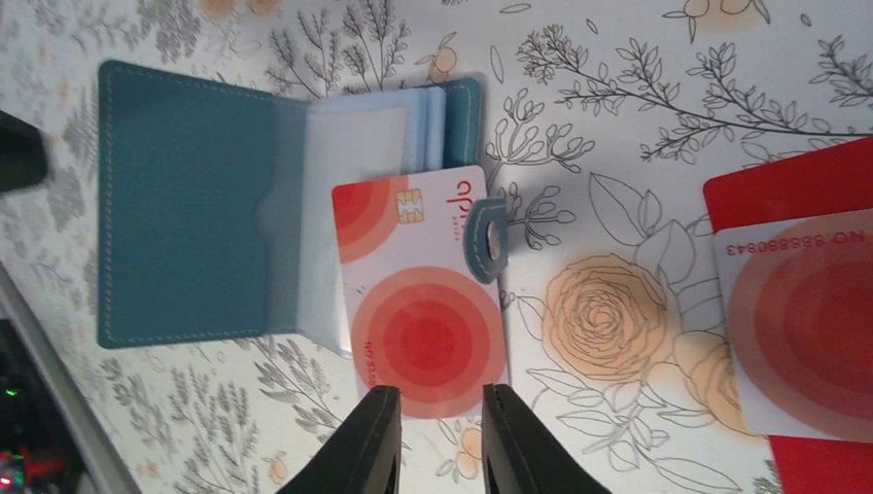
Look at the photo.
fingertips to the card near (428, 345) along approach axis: 5.2cm
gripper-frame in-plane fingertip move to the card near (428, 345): 0.7cm to the left, 2.3cm down
